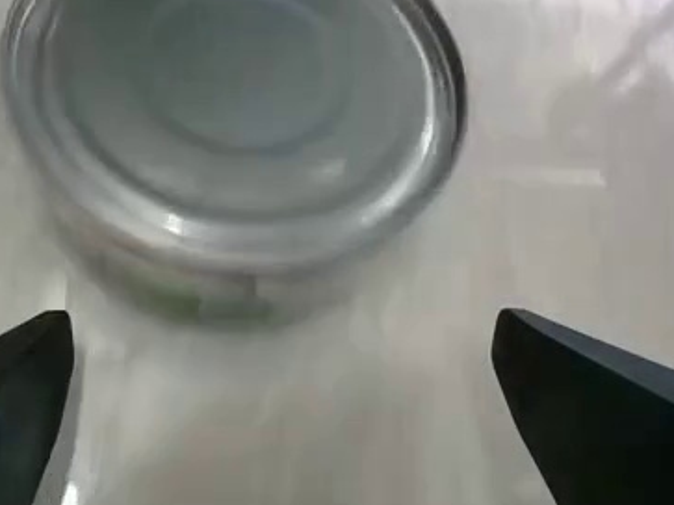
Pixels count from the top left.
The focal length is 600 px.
Check whether the distance from the camera to the spot at pixel x=531, y=97 exceeds 35 cm. -> no
how far the spot at pixel x=227, y=414 from the spot at pixel x=212, y=309
Measure in cm. Number only. -> 2.3
The spot at pixel x=227, y=414 — depth in cm? Number only. -> 12.2
Report the depth value at the spot at pixel x=340, y=470. Measure in cm. Number only. -> 12.4
I'd like to know the distance between the spot at pixel x=247, y=485 and the spot at pixel x=531, y=97. Measure in cm. Number only. -> 13.4
